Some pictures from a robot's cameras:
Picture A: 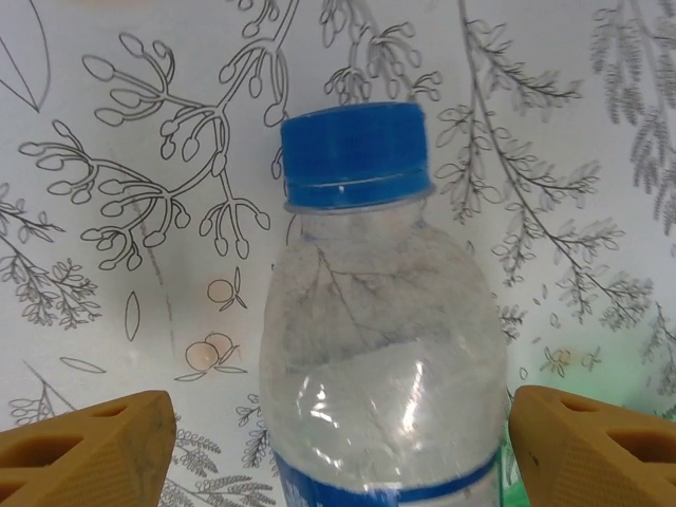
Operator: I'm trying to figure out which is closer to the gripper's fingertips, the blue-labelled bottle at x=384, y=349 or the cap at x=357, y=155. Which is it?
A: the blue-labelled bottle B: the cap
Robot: A
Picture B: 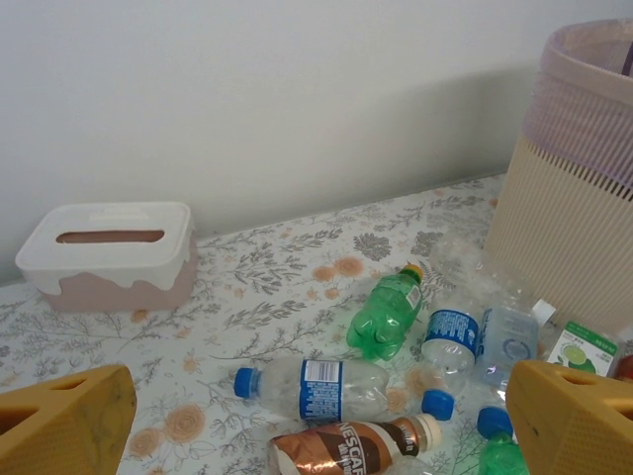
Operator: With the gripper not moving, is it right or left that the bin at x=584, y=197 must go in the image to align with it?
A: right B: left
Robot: B
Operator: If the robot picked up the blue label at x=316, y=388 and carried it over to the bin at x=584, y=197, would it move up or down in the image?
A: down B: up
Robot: B
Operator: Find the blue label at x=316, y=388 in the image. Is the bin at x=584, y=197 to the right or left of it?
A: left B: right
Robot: B
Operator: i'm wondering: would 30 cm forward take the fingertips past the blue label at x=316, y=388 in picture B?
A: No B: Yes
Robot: B
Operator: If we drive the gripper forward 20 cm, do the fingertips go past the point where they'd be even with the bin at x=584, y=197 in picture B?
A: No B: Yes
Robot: A
